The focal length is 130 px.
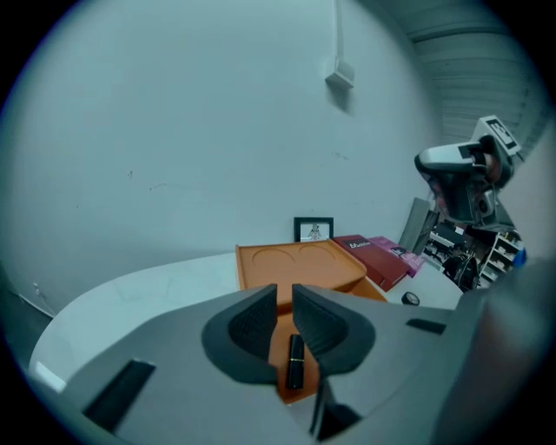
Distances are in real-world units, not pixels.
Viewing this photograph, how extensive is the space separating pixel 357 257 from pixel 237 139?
1.515 feet

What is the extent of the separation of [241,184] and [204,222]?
135 millimetres

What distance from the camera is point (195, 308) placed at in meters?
0.062

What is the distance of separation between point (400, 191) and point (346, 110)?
2.044 feet

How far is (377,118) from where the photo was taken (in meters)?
0.377

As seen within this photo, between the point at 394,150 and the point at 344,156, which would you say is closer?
the point at 344,156

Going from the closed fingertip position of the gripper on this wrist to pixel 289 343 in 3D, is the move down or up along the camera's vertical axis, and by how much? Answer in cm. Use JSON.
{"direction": "down", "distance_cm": 13.3}

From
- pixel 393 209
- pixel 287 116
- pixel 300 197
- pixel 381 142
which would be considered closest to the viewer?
pixel 287 116

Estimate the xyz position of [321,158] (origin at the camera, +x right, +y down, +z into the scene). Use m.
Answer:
(0.122, -0.189, 0.360)

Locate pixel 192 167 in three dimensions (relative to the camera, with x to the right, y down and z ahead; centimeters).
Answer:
(-19.9, -12.4, 25.4)

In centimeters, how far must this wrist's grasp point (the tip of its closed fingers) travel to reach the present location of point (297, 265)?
14.2

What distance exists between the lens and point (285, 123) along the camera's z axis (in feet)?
0.950

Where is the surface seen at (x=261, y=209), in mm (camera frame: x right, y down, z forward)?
(-51, -35, 351)

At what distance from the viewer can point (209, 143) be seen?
0.250m

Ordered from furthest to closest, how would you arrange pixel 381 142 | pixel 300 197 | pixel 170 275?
pixel 381 142 → pixel 300 197 → pixel 170 275

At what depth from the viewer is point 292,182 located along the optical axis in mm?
357

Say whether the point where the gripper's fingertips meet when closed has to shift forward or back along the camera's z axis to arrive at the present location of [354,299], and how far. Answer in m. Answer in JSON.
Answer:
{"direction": "back", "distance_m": 0.045}

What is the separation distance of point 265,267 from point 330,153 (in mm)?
373

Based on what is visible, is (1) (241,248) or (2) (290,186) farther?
(2) (290,186)

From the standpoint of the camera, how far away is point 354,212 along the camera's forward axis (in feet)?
1.632

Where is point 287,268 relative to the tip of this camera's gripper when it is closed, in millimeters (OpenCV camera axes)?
(5, 33, 126)

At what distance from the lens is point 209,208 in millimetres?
301

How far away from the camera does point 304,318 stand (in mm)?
80

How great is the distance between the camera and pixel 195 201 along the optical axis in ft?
0.927

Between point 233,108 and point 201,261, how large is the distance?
0.383 meters

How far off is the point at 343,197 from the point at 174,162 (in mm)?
519
